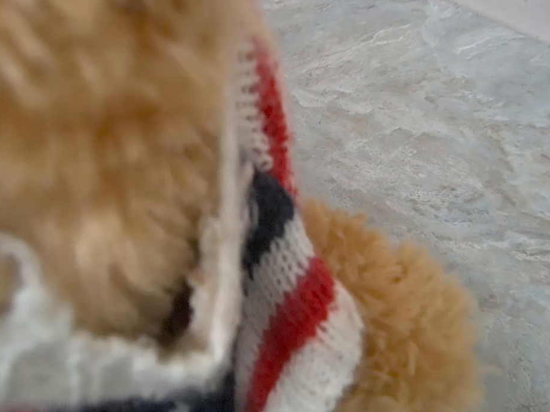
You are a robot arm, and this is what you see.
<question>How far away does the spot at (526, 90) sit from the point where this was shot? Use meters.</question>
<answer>It's about 0.426 m away.</answer>
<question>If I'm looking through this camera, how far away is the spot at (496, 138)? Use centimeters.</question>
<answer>The camera is 37.5 cm from the spot at (496, 138).</answer>
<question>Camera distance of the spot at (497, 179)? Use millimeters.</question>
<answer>That's 340 mm.</answer>
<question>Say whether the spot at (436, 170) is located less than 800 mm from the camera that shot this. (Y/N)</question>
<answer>Y</answer>
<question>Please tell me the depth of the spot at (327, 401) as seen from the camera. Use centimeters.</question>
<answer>Roughly 7.8 cm.</answer>
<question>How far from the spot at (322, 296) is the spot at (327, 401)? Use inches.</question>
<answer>About 0.8 in, straight-line.</answer>
